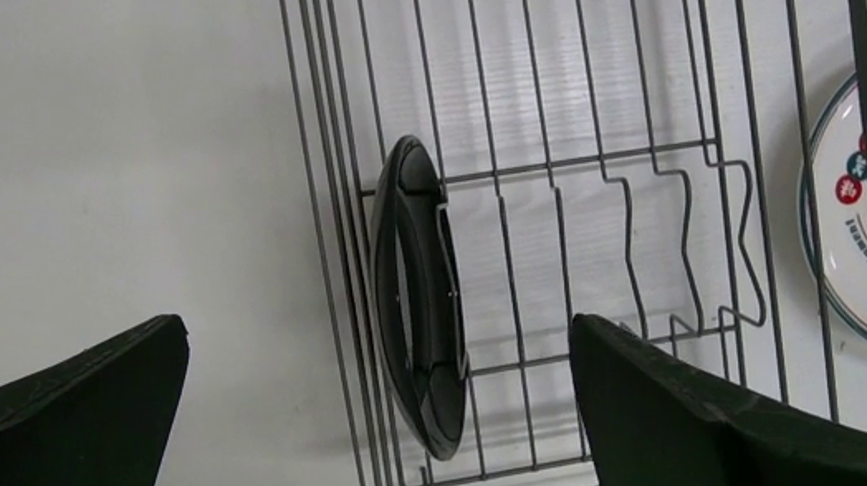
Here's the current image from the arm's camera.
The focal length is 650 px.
(1) Is the target, the black plate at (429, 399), left or right of where the fingers are?
Solution: right
(2) Would the black plate remain out ahead of the end effector after it moves 1.4 inches forward?
Solution: yes
